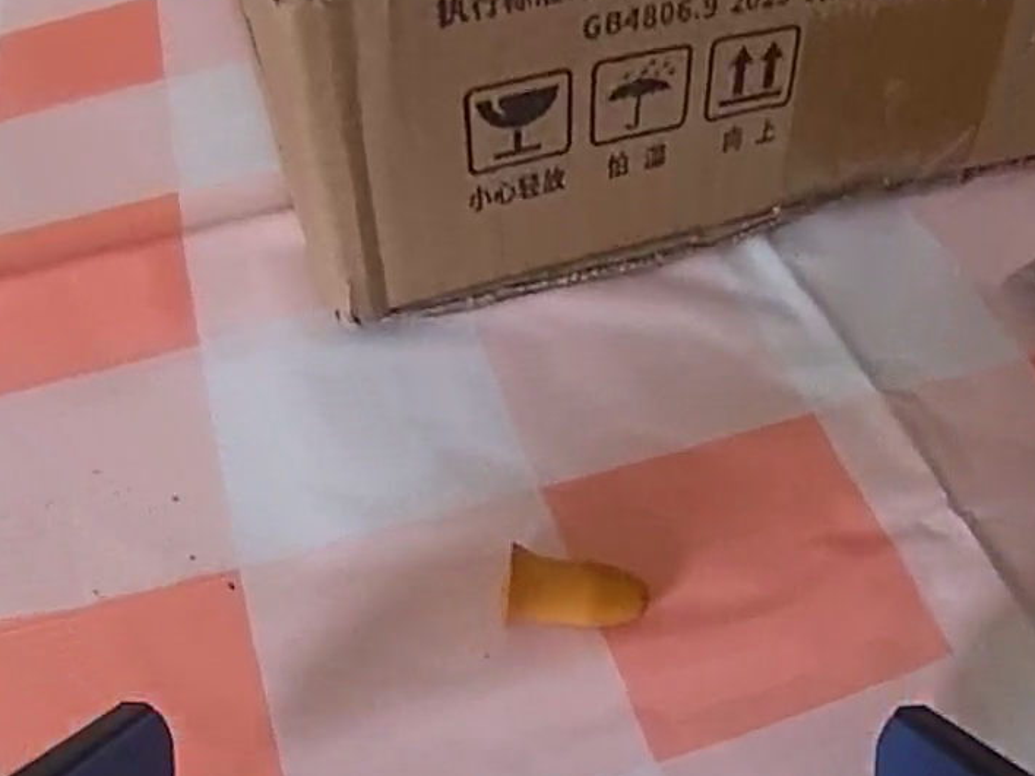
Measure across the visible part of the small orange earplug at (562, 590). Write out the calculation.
True size ≈ 2.5 cm
Edge pixels: (504, 583), (651, 601)
Apparent size = √((651 - 504)² + (601 - 583)²) = 148 px
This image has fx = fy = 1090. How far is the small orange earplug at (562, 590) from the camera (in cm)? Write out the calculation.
Distance = focal length × true size / apparent size = 1090 × 2.5 / 148 = 18.4 cm
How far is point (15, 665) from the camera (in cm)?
17.4
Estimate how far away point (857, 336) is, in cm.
22.0
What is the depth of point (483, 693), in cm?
17.3
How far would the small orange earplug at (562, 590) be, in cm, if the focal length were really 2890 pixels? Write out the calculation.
Distance = focal length × true size / apparent size = 2890 × 2.5 / 148 = 48.8 cm
